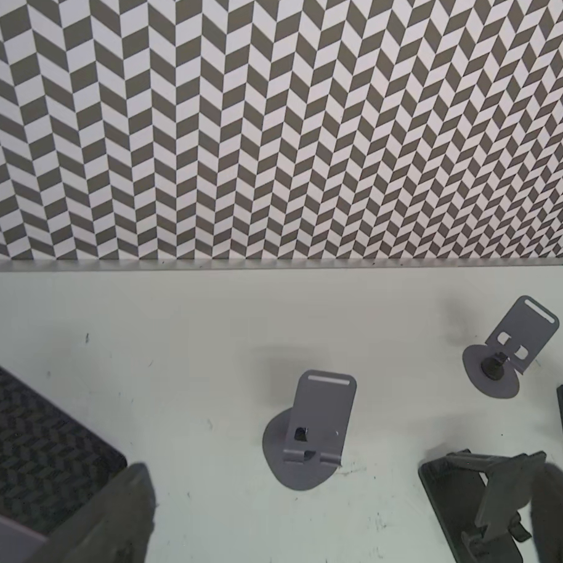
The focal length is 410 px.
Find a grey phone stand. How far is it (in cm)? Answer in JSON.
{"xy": [307, 431], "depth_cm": 40.9}
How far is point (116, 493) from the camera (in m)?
0.079
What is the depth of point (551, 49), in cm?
55.2
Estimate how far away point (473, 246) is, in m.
0.782
